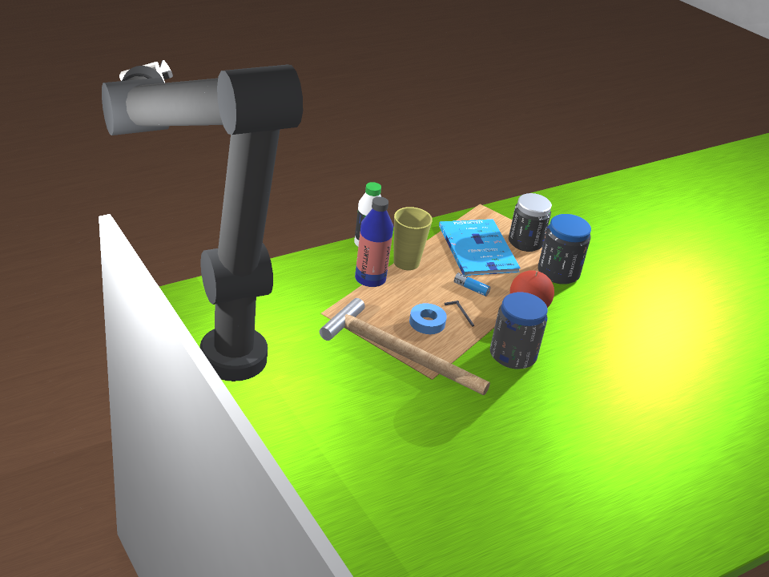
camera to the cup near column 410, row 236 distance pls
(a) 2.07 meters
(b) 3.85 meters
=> (a) 2.07 meters
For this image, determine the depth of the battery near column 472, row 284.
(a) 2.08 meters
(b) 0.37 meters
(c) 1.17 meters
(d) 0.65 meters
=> (a) 2.08 meters
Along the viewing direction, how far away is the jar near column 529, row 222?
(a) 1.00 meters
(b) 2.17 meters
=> (b) 2.17 meters
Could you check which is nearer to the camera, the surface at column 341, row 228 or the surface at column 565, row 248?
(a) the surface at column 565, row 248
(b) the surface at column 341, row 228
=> (a) the surface at column 565, row 248
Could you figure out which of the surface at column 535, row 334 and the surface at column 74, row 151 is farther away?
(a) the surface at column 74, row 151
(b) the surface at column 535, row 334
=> (a) the surface at column 74, row 151
